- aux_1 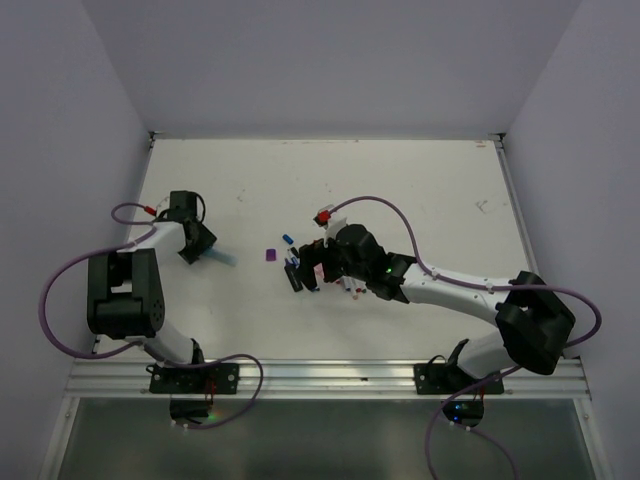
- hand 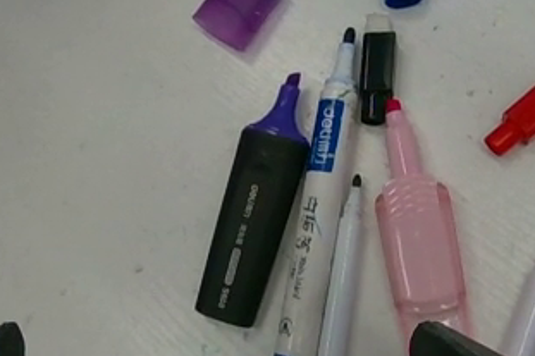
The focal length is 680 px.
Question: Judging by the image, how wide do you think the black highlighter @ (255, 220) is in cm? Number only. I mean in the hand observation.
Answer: 2.6

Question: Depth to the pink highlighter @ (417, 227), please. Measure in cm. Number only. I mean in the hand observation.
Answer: 23.5

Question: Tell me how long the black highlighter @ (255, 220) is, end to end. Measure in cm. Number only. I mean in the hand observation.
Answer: 9.8

